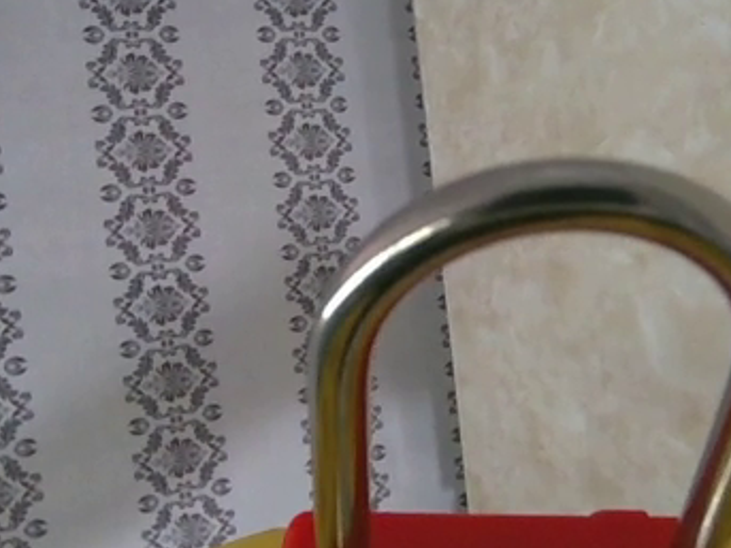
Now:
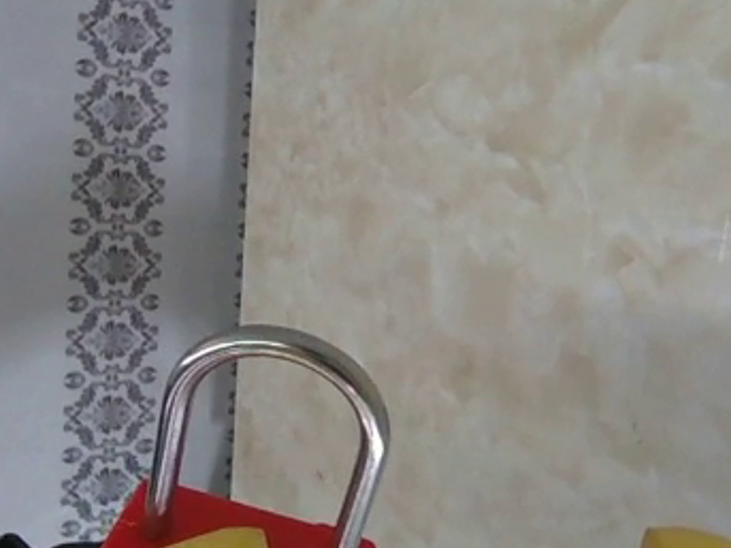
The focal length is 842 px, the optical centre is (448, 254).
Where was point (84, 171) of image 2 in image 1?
[294, 273]
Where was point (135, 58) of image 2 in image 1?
[322, 162]
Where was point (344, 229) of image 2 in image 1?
[544, 292]
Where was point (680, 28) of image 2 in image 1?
out of view
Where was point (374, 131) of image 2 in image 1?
hidden
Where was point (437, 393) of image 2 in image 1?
[667, 443]
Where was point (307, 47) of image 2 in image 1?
[479, 124]
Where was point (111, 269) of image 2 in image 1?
hidden
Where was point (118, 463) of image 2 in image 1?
hidden
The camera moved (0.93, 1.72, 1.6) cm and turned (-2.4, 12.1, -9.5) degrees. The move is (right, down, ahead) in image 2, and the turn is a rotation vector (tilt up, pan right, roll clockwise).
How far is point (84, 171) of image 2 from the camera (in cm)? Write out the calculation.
Match in image 1: (294, 273)
Lens distortion: small
With the camera's turn undone = (294, 273) rotated by (2.4, -12.1, 9.5) degrees = (102, 195)
Disparity in y = 195 - 171 = 24 px
Pixels from centre = 195 - 254 = -59 px
Depth = (focal length · move down - pixels from centre · move ahead) / disparity = (842 · 1.72 - (-59) · 1.6) / 24 = (1448.24 - (-94.4)) / 24 = 1542.64 / 24 = 64.3 cm
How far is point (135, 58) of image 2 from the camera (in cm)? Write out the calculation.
Match in image 1: (322, 162)
Lens distortion: small
With the camera's turn undone = (322, 162) rotated by (2.4, -12.1, 9.5) degrees = (152, 84)
Disparity in y = 84 - 58 = 26 px
Pixels from centre = 84 - 254 = -170 px
Depth = (focal length · move down - pixels from centre · move ahead) / disparity = (842 · 1.72 - (-170) · 1.6) / 26 = (1448.24 - (-272)) / 26 = 1720.24 / 26 = 66.2 cm
